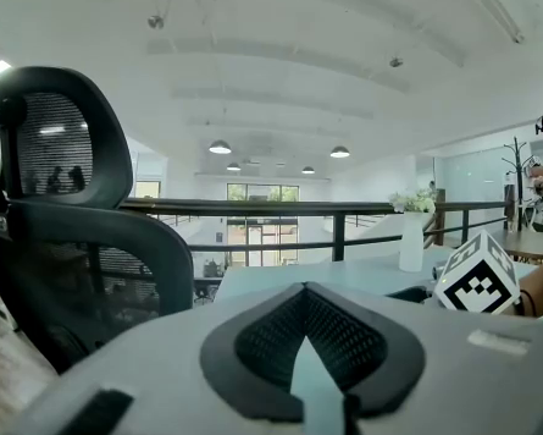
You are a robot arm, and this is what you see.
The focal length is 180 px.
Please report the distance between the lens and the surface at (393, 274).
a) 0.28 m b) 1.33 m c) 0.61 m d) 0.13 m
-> c
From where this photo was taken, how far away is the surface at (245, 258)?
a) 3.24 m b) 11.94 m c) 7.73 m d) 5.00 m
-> c
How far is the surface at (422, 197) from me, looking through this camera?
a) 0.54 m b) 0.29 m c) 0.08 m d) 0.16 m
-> a
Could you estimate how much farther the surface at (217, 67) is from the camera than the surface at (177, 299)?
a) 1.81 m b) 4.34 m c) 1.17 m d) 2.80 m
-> d
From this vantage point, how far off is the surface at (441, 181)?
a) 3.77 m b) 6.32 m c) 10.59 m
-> a
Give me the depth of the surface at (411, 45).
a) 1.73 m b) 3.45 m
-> a
